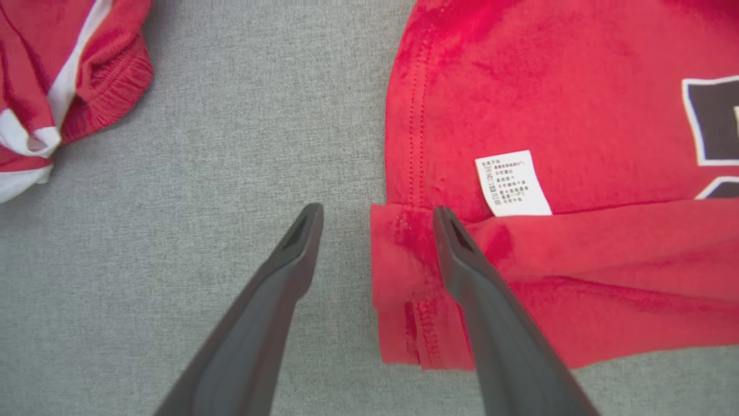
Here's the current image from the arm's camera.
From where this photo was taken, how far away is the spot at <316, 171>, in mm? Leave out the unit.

139

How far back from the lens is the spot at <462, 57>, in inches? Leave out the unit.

5.1

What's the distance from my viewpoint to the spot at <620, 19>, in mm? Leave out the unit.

129

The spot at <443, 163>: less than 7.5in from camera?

yes

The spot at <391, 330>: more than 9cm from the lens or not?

yes

